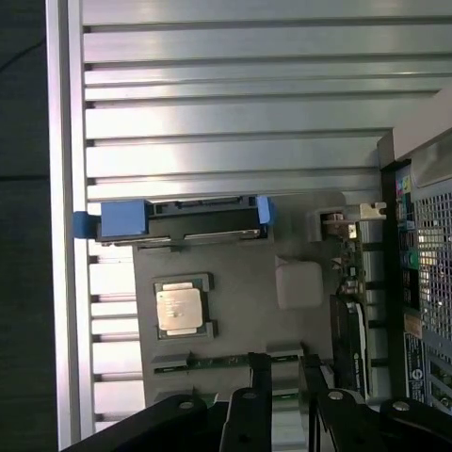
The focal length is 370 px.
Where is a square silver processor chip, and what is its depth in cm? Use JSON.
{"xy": [180, 305], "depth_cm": 35.6}
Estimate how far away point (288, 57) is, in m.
0.390
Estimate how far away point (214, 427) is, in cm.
10.0
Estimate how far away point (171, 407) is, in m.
0.098
